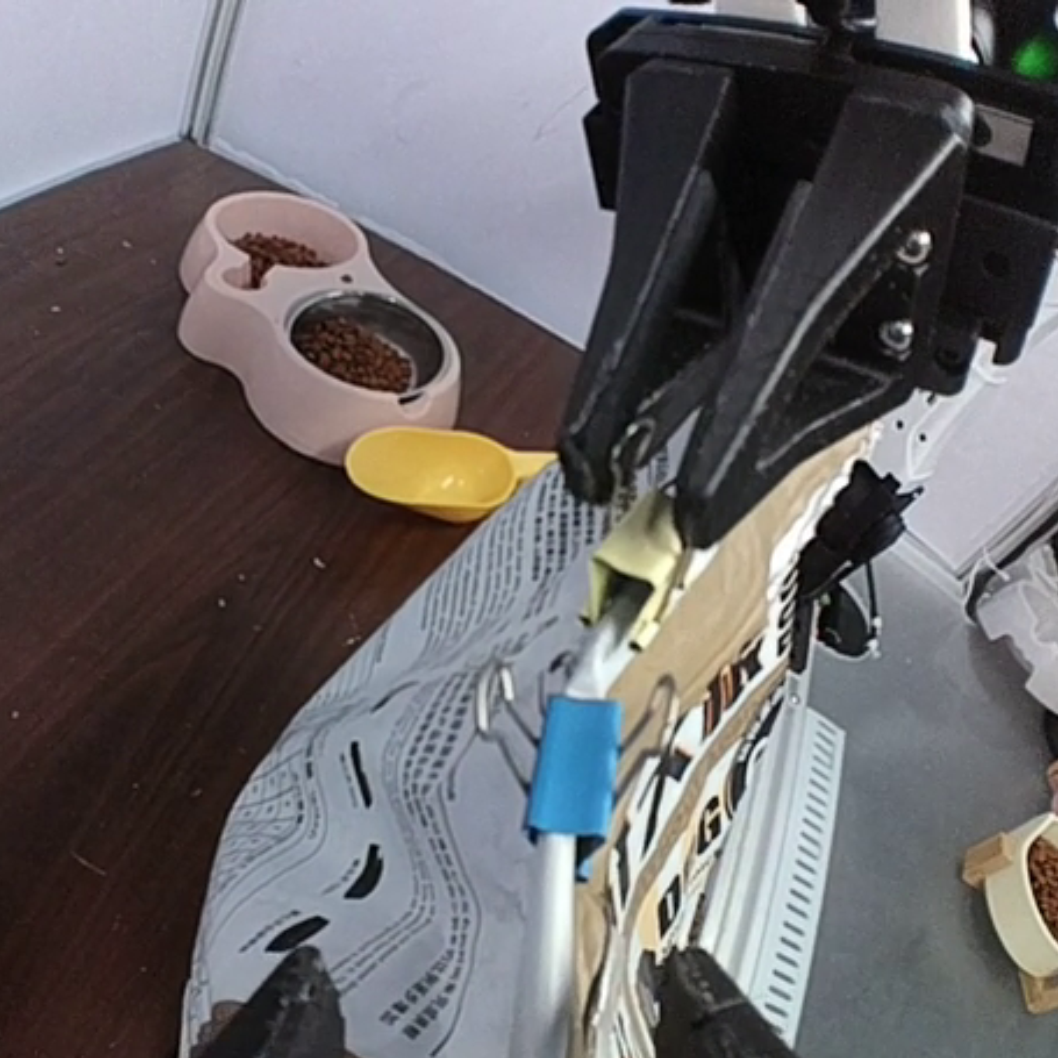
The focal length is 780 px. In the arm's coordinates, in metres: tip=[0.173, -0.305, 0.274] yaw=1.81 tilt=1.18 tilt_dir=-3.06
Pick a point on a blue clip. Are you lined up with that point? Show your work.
Blue clip: at (573, 789)
Spot straight below the gripper: (500, 988)
Gap right in the picture ≈ 0.009 m
Gap up in the picture ≈ 0.029 m
Picture right, in the arm's axes = (cos(yaw), sin(yaw)) = (cos(1.81), sin(1.81)) = (-0.237, 0.972)
Picture up, in the arm's axes = (-sin(yaw), cos(yaw)) = (-0.972, -0.237)
Move = gap right × picture right + gap up × picture up = 0.009 × (-0.237, 0.972) + 0.029 × (-0.972, -0.237) = (-0.030, 0.002) m
Target = tip + move = (0.173, -0.305) + (-0.030, 0.002) = (0.143, -0.303) m
Length of the move = √((-0.030)² + 0.002²) = 0.030 m
Lined up (within 0.02 m)? 0.030 ≥ 0.02, so no
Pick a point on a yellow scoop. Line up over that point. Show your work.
Yellow scoop: at (449, 475)
Spot straight below the gripper: (500, 988)
Gap right in the picture ≈ 0.045 m, after correcting for the viewing angle (in raw pixels, the point is left of the landing spot)
Gap up in the picture ≈ 0.349 m
Picture right, in the arm's axes = (cos(yaw), sin(yaw)) = (cos(1.81), sin(1.81)) = (-0.237, 0.972)
Picture up, in the arm's axes = (-sin(yaw), cos(yaw)) = (-0.972, -0.237)
Move = gap right × picture right + gap up × picture up = 0.045 × (-0.237, 0.972) + 0.349 × (-0.972, -0.237) = (-0.350, -0.039) m
Target = tip + move = (0.173, -0.305) + (-0.350, -0.039) = (-0.177, -0.344) m
Length of the move = √((-0.350)² + (-0.039)²) = 0.352 m
Lined up already (within 0.02 m)? 0.352 ≥ 0.02, so no
